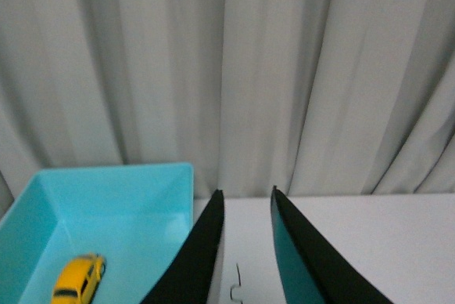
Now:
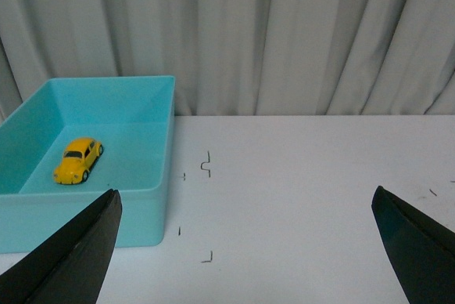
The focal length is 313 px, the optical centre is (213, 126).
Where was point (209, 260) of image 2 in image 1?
out of view
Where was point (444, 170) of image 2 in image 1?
out of view
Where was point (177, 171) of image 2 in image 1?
hidden
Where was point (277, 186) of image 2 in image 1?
hidden
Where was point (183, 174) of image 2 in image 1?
hidden
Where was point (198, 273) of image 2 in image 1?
out of view
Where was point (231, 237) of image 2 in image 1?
out of view
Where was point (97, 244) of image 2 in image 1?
on the gripper
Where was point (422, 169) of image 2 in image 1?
out of view
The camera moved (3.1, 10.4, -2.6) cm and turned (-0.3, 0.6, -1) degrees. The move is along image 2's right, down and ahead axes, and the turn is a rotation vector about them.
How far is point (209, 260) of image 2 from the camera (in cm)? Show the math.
In image 1: out of view, so can't triangulate
Depth by eye ≈ 37.3 cm
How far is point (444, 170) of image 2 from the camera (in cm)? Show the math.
In image 1: out of view, so can't triangulate
Depth by eye ≈ 53.2 cm
